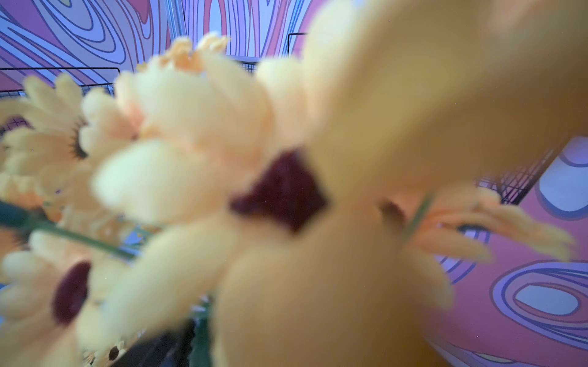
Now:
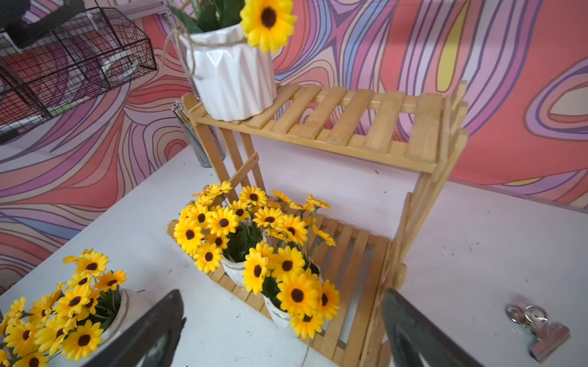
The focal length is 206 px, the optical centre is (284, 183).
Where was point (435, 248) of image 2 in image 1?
out of view
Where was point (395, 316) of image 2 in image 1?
on the gripper
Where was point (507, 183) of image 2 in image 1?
[476, 352]
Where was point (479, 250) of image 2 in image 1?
out of view
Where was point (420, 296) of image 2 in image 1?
out of view
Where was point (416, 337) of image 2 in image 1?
on the gripper
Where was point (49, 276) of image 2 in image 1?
out of view
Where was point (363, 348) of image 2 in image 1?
out of view
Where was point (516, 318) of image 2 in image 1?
out of view
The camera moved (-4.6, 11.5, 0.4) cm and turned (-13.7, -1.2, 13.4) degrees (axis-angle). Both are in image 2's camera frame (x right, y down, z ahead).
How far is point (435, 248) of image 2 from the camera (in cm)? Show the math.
Same point in image 1: out of view, so can't triangulate
Estimated depth ≈ 39.0 cm
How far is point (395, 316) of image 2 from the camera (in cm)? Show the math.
Same point in image 1: it moves with the camera, so can't triangulate
Estimated depth ≈ 8.6 cm
